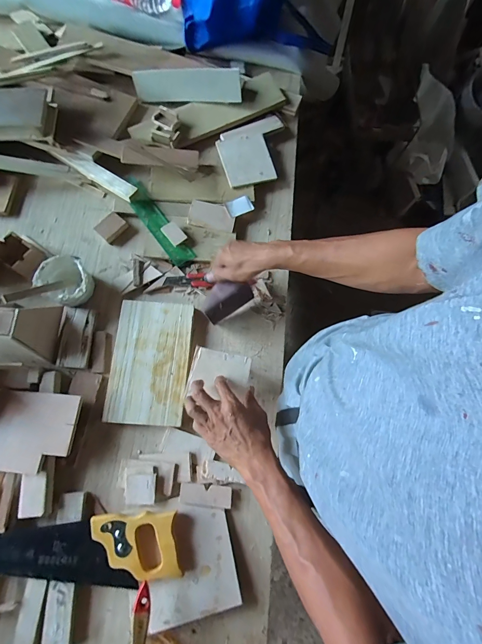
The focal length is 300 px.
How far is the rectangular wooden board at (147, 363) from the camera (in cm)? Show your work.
Edge pixels: (159, 301), (141, 425)
Real span ≈ 23.7 cm
Span in pixels = √((159 − 141)² + (425 − 301)²) = 125 px
Depth = focal length × real span ÷ span in pixels = 300 × 23.7 ÷ 125 = 56.9 cm
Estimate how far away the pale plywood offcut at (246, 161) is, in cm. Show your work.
Edge pixels: (240, 137), (252, 185)
Real span ≈ 11.4 cm
Span in pixels = √((252 − 240)² + (185 − 137)²) = 49 px
Depth = focal length × real span ÷ span in pixels = 300 × 11.4 ÷ 49 = 69.8 cm
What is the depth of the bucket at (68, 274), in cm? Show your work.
Edge pixels: (31, 282), (94, 283)
Real span ≈ 12.6 cm
Span in pixels = √((94 − 31)² + (283 − 282)²) = 63 px
Depth = focal length × real span ÷ span in pixels = 300 × 12.6 ÷ 63 = 60.0 cm
